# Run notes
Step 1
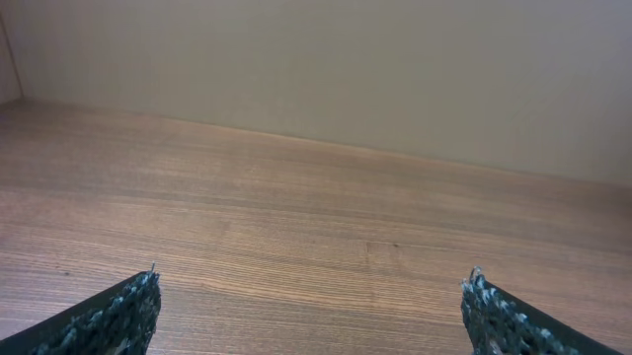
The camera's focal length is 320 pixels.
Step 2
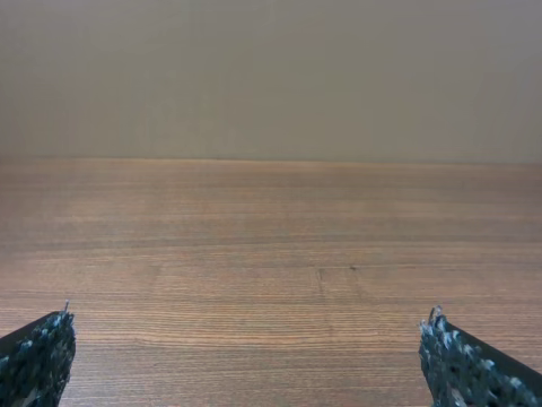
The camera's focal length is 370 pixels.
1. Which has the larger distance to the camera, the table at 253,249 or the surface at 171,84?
surface at 171,84
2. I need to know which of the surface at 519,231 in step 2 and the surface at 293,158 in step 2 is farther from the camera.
surface at 293,158 in step 2
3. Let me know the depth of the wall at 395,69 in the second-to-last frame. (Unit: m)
0.557
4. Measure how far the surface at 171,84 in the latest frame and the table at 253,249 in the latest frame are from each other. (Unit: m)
0.312
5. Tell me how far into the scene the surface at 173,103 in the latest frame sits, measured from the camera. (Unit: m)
0.575
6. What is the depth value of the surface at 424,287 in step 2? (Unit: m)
0.368
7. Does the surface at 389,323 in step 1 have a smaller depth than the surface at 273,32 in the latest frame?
Yes.
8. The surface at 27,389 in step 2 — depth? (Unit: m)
0.076
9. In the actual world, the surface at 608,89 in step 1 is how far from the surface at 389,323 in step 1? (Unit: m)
0.596
